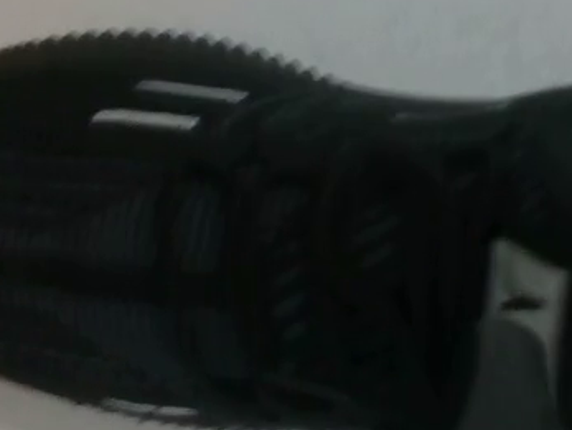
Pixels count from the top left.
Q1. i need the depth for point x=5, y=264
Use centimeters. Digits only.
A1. 25.1

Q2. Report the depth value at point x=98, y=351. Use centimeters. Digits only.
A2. 25.1

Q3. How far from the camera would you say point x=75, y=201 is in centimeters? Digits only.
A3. 24.5

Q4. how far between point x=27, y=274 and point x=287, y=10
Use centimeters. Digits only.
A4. 9.5

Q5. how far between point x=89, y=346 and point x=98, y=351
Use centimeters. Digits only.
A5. 0.2

